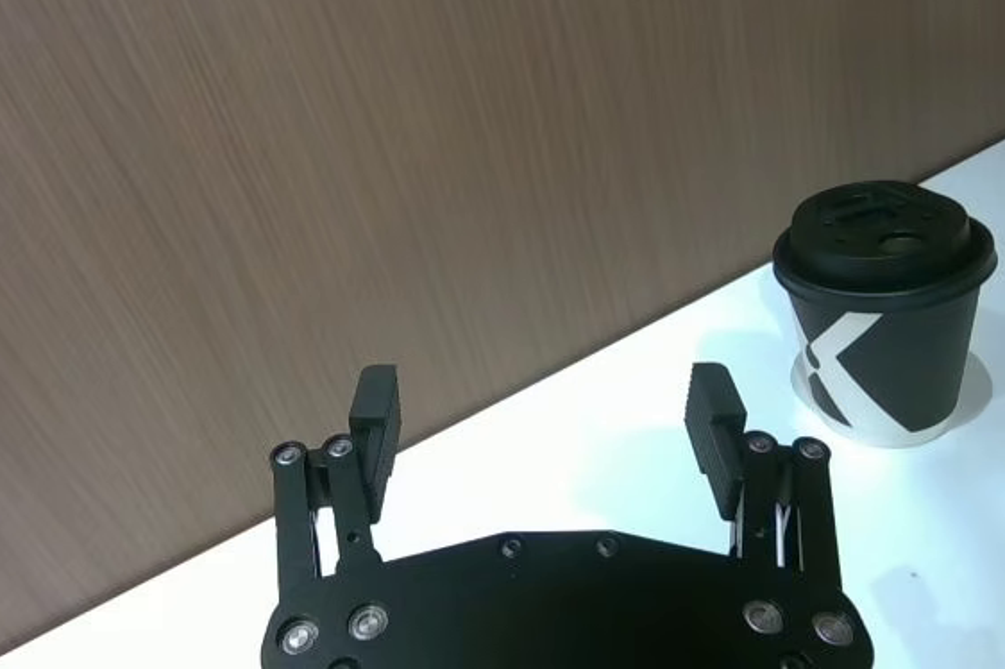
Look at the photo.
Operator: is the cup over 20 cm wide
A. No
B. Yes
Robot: A. No
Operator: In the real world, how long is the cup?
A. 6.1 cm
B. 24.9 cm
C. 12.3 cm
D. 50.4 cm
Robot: C. 12.3 cm
